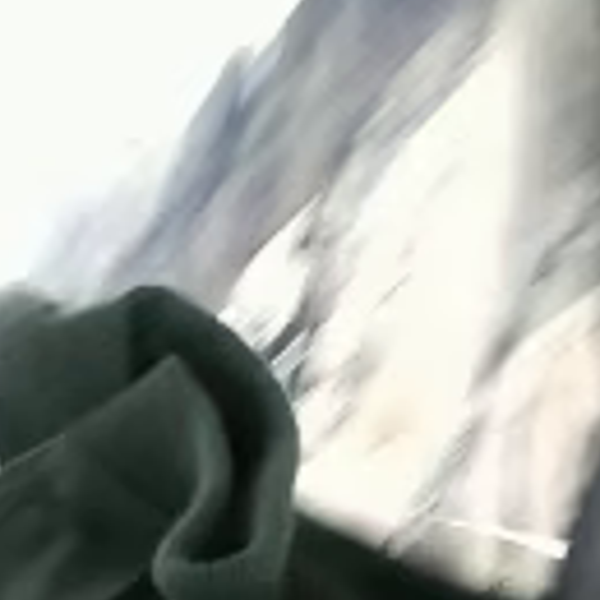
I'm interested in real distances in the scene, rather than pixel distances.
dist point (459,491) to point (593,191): 11.3 centimeters
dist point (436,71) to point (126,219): 10.8 centimeters
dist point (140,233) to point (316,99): 6.5 centimeters
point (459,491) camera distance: 39.0 centimeters
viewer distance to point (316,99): 32.5 centimeters
